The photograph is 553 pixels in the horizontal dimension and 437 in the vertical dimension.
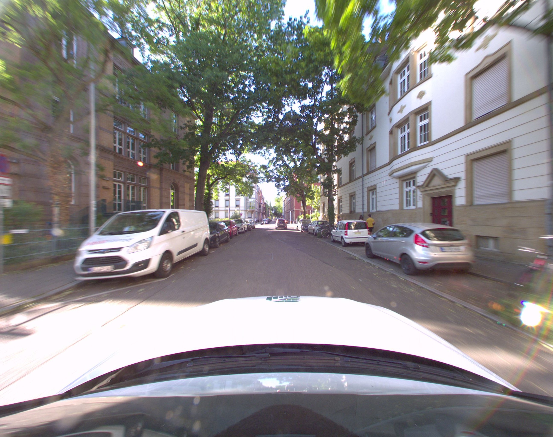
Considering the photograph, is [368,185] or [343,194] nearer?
[368,185]

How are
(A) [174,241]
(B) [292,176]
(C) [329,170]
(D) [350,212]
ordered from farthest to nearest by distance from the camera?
(B) [292,176], (D) [350,212], (C) [329,170], (A) [174,241]

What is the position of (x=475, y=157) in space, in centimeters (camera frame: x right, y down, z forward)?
(734, -222, 777)

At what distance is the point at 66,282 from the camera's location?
5213 mm

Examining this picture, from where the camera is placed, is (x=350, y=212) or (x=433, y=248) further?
(x=350, y=212)

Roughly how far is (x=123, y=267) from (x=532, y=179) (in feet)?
37.4

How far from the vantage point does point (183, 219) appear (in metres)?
7.10

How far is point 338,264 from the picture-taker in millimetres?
7005

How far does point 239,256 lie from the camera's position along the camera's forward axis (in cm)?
842

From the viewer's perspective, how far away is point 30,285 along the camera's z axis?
4.92 meters

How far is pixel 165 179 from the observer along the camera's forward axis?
73.0 ft

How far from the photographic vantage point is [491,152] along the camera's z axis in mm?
7224

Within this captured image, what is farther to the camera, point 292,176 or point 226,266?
point 292,176

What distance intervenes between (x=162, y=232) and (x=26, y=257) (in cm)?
472

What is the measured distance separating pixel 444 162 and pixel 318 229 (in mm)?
10268

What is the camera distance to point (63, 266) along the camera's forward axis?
6551 millimetres

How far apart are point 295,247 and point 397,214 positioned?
6765mm

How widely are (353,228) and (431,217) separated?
12.0ft

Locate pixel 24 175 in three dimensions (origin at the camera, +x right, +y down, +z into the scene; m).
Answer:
(-13.80, -2.25, 11.18)

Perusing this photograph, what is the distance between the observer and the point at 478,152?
7640 mm

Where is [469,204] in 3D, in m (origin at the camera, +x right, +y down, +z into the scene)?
(7.31, -0.49, 8.00)

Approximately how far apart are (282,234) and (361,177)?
8.45 metres

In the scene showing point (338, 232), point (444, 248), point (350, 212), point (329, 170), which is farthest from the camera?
point (350, 212)
